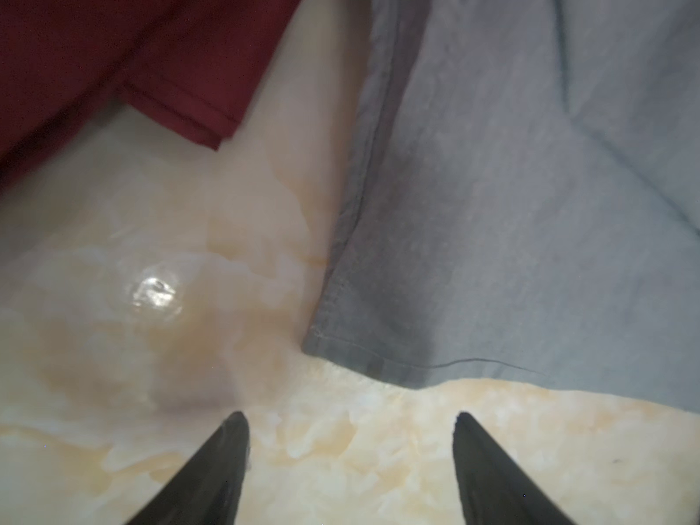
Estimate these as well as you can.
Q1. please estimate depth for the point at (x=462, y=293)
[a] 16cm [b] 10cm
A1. b

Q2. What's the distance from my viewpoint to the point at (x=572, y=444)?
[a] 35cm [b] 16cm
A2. b

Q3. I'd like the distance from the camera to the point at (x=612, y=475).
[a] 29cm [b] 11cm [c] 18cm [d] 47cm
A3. c

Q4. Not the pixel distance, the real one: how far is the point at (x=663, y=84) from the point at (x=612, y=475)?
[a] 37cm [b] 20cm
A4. b

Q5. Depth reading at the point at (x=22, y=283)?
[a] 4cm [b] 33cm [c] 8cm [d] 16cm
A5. c

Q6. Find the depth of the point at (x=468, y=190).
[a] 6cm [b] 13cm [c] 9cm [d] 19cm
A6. c

